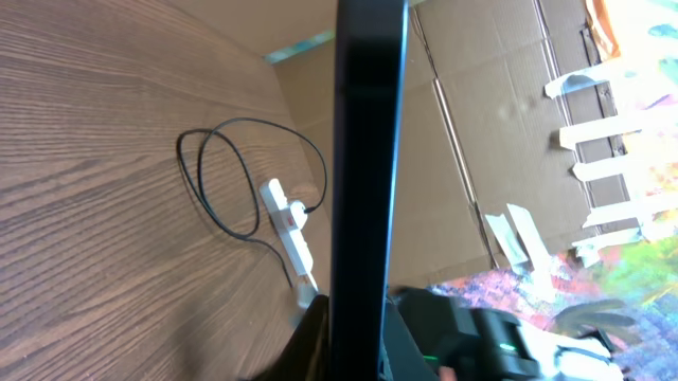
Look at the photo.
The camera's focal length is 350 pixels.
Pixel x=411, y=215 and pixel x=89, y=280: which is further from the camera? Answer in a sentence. The more distant is pixel x=411, y=215.
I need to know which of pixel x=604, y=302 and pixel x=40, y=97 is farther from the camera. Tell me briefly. pixel x=604, y=302
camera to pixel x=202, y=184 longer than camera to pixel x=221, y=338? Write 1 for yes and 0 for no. 1
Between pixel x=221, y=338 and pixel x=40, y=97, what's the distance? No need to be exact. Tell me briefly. Close to 32 centimetres.
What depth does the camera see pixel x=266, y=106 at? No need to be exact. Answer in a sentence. It's 89 centimetres away.
